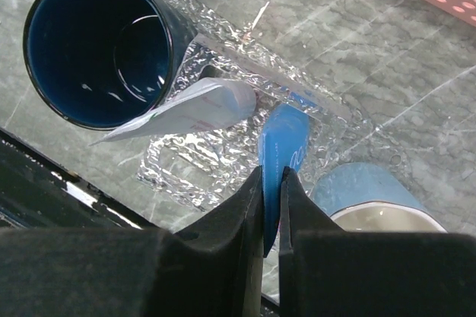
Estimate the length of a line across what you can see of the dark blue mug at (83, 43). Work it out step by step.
Actual size ≈ 9.0 cm
Edges: (27, 16), (170, 85)
Apparent size = √((170 - 27)² + (85 - 16)²) = 159 px
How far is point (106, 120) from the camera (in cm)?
19.7
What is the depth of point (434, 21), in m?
0.254
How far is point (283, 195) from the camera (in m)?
0.109
